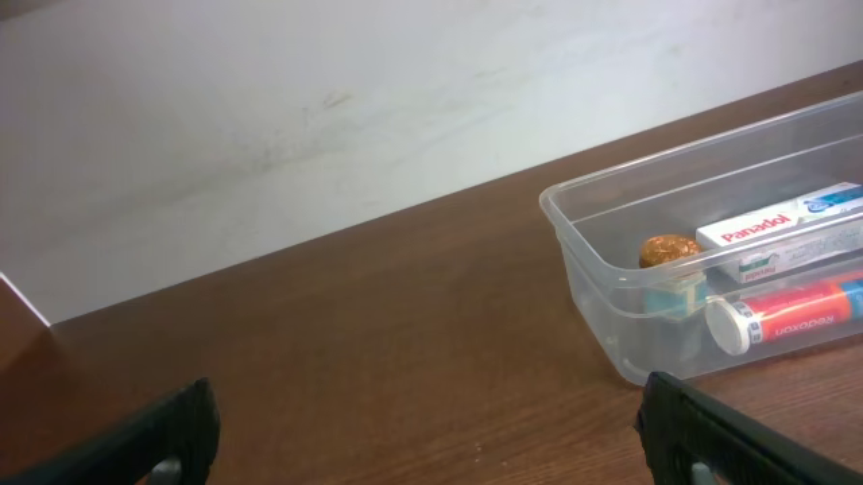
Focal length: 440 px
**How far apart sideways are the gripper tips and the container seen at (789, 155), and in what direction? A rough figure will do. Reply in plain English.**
With respect to the gripper tips, the lateral displacement of the container seen at (789, 155) is 28 cm right.

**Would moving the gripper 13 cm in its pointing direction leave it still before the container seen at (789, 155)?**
Yes.

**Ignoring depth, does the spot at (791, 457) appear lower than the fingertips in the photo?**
Yes.

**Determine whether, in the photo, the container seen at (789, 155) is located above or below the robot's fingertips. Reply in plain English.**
The container seen at (789, 155) appears above the robot's fingertips in the photo.

